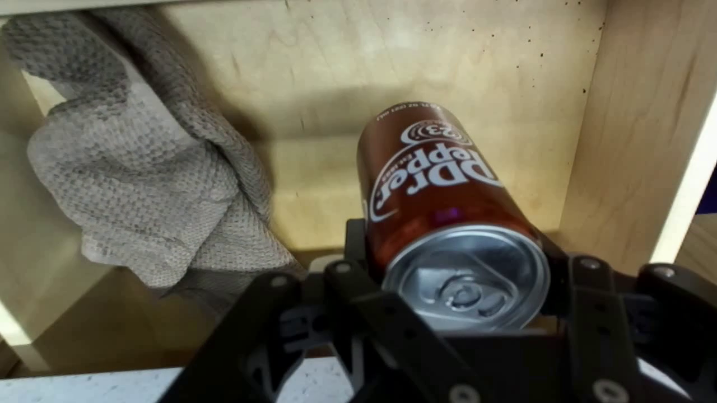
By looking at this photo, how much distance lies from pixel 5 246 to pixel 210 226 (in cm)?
10.7

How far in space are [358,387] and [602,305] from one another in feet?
0.21

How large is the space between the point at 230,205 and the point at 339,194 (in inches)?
2.89

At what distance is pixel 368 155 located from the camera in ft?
0.57

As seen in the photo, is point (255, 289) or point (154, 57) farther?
point (154, 57)

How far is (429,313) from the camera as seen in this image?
0.13 m

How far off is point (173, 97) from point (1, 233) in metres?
0.13

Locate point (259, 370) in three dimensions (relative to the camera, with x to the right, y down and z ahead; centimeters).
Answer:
(-2.3, 3.8, 9.2)

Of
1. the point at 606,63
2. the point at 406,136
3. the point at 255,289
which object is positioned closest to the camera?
the point at 255,289

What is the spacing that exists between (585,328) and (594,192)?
200mm

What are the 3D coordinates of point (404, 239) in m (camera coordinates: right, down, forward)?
(0.013, 0.011, 0.123)

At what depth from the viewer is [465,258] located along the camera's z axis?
0.12 meters

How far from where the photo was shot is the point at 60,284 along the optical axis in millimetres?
259

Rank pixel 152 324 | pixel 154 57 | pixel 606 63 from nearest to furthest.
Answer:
pixel 154 57 < pixel 606 63 < pixel 152 324

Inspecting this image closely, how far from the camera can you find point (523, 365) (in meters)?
0.09

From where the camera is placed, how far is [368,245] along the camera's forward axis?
0.14 meters

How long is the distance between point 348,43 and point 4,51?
0.632ft

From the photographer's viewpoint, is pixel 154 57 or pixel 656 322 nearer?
pixel 656 322

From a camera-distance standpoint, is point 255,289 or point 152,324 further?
point 152,324

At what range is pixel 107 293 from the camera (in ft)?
0.97

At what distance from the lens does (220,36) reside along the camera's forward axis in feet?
0.76

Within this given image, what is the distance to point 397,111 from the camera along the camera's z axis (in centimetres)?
18.7

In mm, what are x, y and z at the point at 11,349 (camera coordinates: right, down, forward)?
(-203, 86, 239)
